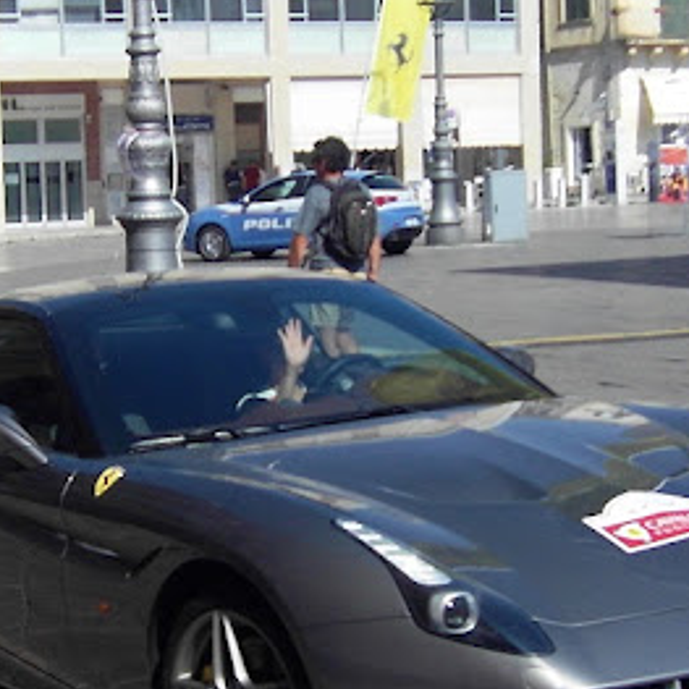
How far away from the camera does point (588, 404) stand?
5.77 m

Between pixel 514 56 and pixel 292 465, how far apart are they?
5675 centimetres

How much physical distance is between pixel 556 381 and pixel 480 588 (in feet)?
30.6

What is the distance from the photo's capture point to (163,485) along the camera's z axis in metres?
5.06

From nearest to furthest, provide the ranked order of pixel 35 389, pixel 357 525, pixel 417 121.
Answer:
pixel 357 525 < pixel 35 389 < pixel 417 121

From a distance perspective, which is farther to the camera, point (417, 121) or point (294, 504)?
point (417, 121)

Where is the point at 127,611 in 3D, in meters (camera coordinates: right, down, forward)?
(-0.52, 0.64, 5.07)

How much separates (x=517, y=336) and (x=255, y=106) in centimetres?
4250

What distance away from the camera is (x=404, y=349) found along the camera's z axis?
19.7 ft

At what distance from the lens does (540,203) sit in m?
62.6

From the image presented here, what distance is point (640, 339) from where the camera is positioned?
662 inches

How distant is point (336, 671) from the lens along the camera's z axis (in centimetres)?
441

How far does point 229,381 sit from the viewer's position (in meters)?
5.66

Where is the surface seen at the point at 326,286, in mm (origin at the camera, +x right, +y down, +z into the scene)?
(-53, -165, 6176)

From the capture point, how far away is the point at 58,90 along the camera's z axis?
5620 cm

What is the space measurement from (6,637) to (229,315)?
3.50 ft

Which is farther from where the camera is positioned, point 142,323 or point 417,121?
point 417,121

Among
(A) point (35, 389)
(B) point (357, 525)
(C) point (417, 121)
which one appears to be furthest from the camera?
(C) point (417, 121)

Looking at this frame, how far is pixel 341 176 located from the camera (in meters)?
12.7

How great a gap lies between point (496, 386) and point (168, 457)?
3.57 feet

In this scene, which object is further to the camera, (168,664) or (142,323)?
(142,323)

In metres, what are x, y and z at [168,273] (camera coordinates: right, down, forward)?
(-0.52, -0.21, 6.32)

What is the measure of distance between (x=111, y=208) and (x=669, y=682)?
53.5 meters
